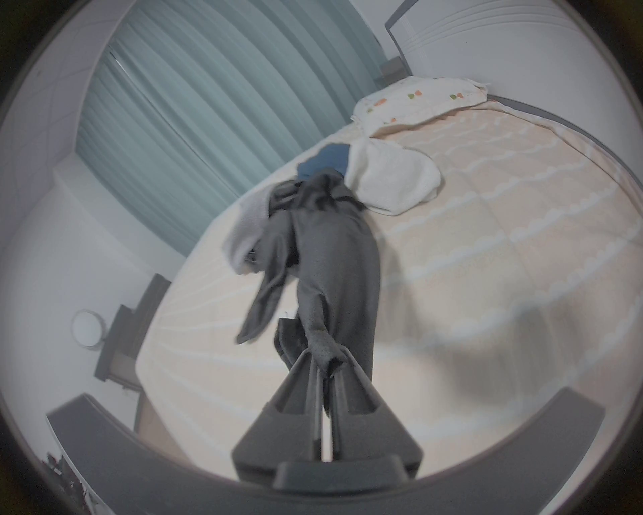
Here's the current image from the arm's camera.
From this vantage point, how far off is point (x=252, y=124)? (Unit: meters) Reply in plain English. The z-distance from the camera to point (x=252, y=124) is 1.103 m.
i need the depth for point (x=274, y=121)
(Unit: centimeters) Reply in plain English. From the lens, point (x=274, y=121) is about 110.0 cm away.
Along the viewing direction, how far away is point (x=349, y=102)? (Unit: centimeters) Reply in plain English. Seen from the camera, point (x=349, y=102) lies at a depth of 99.5 cm.
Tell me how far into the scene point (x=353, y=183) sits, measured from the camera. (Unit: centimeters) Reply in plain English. In camera coordinates, point (x=353, y=183) has a depth of 24.6 cm.
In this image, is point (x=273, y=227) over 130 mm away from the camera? Yes.
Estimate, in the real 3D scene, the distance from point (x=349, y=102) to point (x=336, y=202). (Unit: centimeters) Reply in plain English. distance from point (x=349, y=102) to point (x=336, y=202) is roughly 129.3 cm
